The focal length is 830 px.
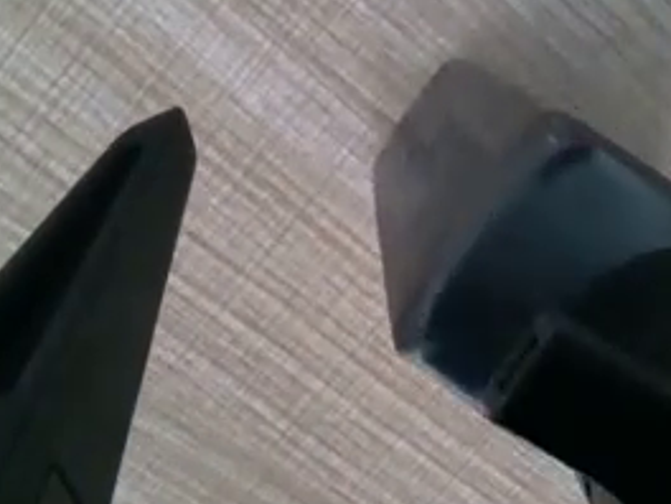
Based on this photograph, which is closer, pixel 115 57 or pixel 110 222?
pixel 110 222

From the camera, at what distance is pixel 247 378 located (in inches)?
8.03

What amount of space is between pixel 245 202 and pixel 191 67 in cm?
3.2

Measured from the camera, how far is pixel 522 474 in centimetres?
21.0

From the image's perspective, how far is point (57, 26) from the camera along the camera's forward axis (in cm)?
18.3

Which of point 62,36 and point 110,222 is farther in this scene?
point 62,36

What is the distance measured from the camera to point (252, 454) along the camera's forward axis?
209 mm

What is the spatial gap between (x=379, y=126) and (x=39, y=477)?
12.3cm

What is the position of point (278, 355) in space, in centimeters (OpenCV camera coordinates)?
(-1.2, 2.4, 20.2)

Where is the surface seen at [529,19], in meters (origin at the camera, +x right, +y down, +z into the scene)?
(0.044, -0.053, 0.180)

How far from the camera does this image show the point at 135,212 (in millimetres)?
107

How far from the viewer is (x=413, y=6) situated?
180 millimetres

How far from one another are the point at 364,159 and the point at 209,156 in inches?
1.36

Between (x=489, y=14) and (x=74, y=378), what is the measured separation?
5.04 inches

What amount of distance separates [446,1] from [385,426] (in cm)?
10.3

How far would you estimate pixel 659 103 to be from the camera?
0.184m

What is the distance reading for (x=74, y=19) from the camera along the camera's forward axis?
0.599 feet

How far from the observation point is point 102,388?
97mm

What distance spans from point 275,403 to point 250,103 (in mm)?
72

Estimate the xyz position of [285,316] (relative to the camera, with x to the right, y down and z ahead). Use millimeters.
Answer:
(-11, 15, 200)
